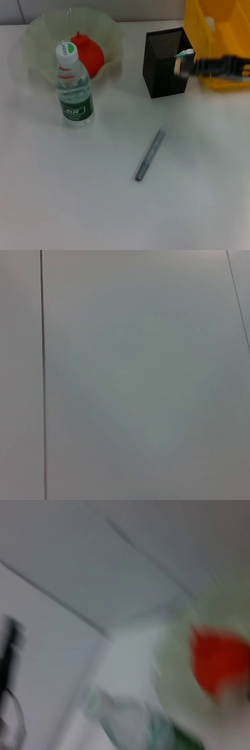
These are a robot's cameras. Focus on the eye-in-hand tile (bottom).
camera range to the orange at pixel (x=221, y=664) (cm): 41.0
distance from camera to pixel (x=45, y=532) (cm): 60.9
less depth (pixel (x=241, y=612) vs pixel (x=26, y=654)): pixel (x=241, y=612)
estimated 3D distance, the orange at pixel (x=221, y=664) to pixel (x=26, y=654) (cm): 56.2
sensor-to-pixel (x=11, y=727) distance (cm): 80.0
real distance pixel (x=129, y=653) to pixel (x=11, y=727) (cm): 35.6
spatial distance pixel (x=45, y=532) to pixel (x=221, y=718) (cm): 45.4
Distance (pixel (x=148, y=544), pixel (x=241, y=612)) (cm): 18.7
